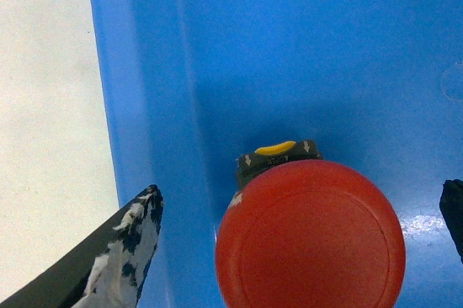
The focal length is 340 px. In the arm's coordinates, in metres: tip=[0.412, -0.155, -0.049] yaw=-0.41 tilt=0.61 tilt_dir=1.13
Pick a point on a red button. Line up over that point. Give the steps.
Red button: pixel (310, 238)
Where the gripper would land: (306, 198)
Gap right in the image ~ -0.002 m
Gap up in the image ~ -0.005 m
Image right, in the arm's axes = (cos(yaw), sin(yaw)) = (cos(-0.41), sin(-0.41)) = (0.917, -0.399)
Image up, in the arm's axes = (-sin(yaw), cos(yaw)) = (0.399, 0.917)
Move = gap right * image right + gap up * image up = -0.002 * (0.917, -0.399) + (-0.005) * (0.399, 0.917) = (-0.004, -0.004) m
New position = tip + move = (0.412, -0.155) + (-0.004, -0.004) = (0.408, -0.159) m
Length of the move = sqrt((-0.004)**2 + (-0.004)**2) = 0.006 m
Already lined up (within 0.02 m)? 0.006 < 0.02, so yes
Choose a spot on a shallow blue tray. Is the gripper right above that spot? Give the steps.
Shallow blue tray: pixel (335, 35)
Where the gripper would land: (306, 198)
Gap right in the image ~ 0.018 m
Gap up in the image ~ 0.060 m
Image right, in the arm's axes = (cos(yaw), sin(yaw)) = (cos(-0.41), sin(-0.41)) = (0.917, -0.399)
Image up, in the arm's axes = (-sin(yaw), cos(yaw)) = (0.399, 0.917)
Move = gap right * image right + gap up * image up = 0.018 * (0.917, -0.399) + 0.060 * (0.399, 0.917) = (0.040, 0.048) m
New position = tip + move = (0.412, -0.155) + (0.040, 0.048) = (0.452, -0.107) m
Length of the move = sqrt(0.040**2 + 0.048**2) = 0.062 m
Lined up (within 0.02 m)? 0.062 >= 0.02, so no
